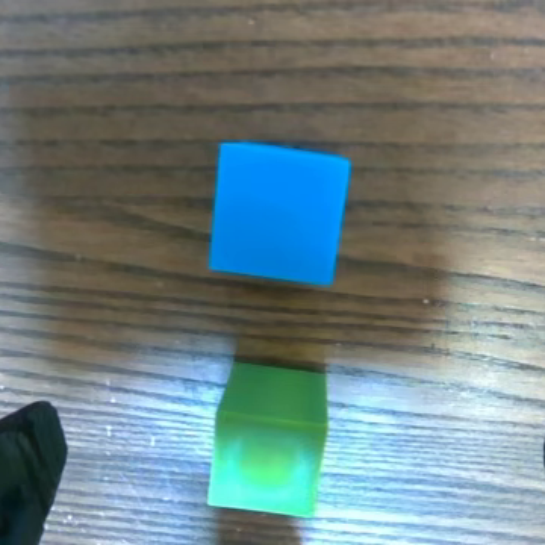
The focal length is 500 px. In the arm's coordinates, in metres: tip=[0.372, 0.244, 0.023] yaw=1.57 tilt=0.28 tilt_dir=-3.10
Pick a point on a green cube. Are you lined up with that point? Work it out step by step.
Green cube: pixel (268, 439)
Where the gripper would land: (301, 375)
Gap right in the picture ≈ -0.007 m
Gap up in the picture ≈ -0.010 m
Picture right, in the arm's axes = (cos(yaw), sin(yaw)) = (cos(1.57), sin(1.57)) = (0.001, 1.000)
Picture up, in the arm's axes = (-sin(yaw), cos(yaw)) = (-1.000, 0.001)
Move = gap right × picture right + gap up × picture up = -0.007 × (0.001, 1.000) + (-0.010) × (-1.000, 0.001) = (0.010, -0.007) m
New position = tip + move = (0.372, 0.244) + (0.010, -0.007) = (0.382, 0.237) m
Length of the move = √(0.010² + (-0.007)²) = 0.012 m
Lined up (within 0.02 m)? 0.012 < 0.02, so yes
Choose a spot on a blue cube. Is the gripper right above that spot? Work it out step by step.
Blue cube: pixel (280, 212)
Where the gripper would land: (301, 375)
Gap right in the picture ≈ -0.005 m
Gap up in the picture ≈ 0.042 m
Picture right, in the arm's axes = (cos(yaw), sin(yaw)) = (cos(1.57), sin(1.57)) = (0.001, 1.000)
Picture up, in the arm's axes = (-sin(yaw), cos(yaw)) = (-1.000, 0.001)
Move = gap right × picture right + gap up × picture up = -0.005 × (0.001, 1.000) + 0.042 × (-1.000, 0.001) = (-0.042, -0.005) m
New position = tip + move = (0.372, 0.244) + (-0.042, -0.005) = (0.330, 0.239) m
Length of the move = √((-0.042)² + (-0.005)²) = 0.042 m
Lined up (within 0.02 m)? 0.042 ≥ 0.02, so no
